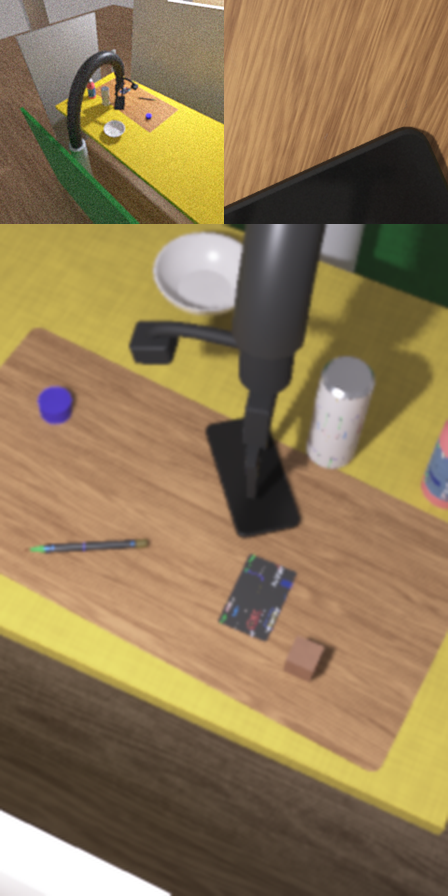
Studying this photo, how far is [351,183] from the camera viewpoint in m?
0.171

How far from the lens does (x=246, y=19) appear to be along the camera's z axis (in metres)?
0.162

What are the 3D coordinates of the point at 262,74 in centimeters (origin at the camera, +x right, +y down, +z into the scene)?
(-3.3, -1.7, 16.7)

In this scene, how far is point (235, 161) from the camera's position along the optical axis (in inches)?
6.93

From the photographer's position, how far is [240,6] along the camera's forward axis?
6.34 inches

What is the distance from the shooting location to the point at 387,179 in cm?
17.1

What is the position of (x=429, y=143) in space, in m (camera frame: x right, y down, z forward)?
(0.041, 0.014, 0.169)

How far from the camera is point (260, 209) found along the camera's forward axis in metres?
0.173

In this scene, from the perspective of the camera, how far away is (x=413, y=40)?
0.166 m

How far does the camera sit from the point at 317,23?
163mm

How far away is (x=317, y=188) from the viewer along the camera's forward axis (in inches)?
6.74
